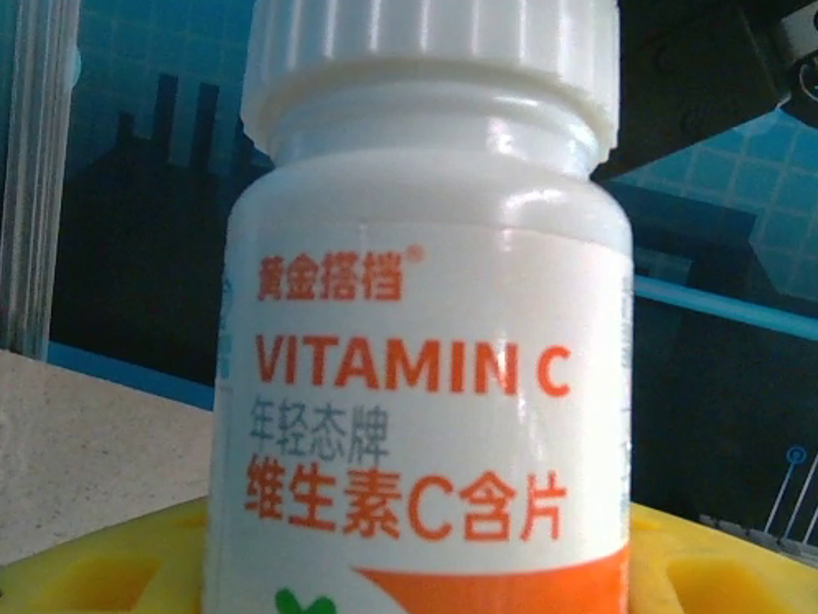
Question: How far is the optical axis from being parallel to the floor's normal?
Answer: 75 degrees

